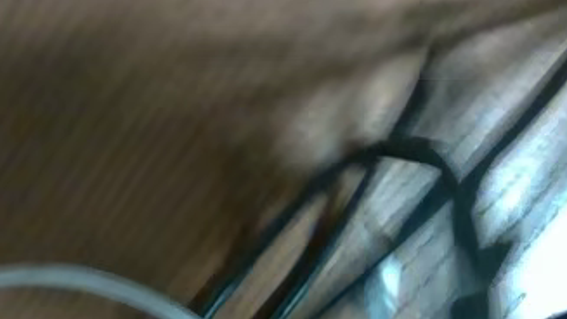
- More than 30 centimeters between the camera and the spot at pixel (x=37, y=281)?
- no
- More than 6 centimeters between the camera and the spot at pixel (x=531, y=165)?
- yes
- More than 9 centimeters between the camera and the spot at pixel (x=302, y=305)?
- yes
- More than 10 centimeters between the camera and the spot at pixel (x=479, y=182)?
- yes
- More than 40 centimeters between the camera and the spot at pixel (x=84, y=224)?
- no
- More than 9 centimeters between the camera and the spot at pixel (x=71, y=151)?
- yes
